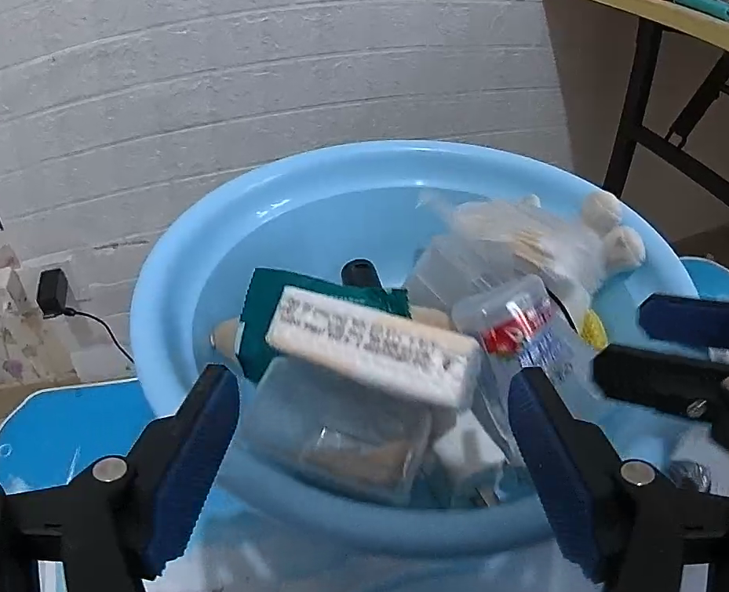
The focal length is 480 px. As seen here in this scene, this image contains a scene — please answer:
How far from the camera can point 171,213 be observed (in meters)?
0.687

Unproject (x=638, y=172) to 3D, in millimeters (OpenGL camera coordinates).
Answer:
(624, 268, -941)

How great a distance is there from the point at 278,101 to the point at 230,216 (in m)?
0.438

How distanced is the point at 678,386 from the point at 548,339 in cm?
6.3

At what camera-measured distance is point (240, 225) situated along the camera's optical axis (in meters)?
0.262

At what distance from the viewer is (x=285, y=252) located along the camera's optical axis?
0.939ft

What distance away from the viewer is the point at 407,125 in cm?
71.4

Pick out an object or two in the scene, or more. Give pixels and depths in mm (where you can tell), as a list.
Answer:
- white rectangular box (376, 350): 138 mm
- clear plastic container (336, 428)
- blue basin (180, 271): 218 mm

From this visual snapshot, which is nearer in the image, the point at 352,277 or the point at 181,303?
the point at 181,303

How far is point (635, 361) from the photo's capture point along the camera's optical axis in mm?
127

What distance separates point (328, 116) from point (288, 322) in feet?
1.920

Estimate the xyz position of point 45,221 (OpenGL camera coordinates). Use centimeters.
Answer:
(-49.4, 10.2, -62.0)

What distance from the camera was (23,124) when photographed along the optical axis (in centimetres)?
51.6

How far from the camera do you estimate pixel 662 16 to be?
418 millimetres

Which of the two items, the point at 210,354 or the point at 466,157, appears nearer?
the point at 210,354

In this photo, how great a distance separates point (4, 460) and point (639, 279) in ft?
1.222

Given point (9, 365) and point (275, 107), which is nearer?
point (275, 107)

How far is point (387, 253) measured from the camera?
1.031ft
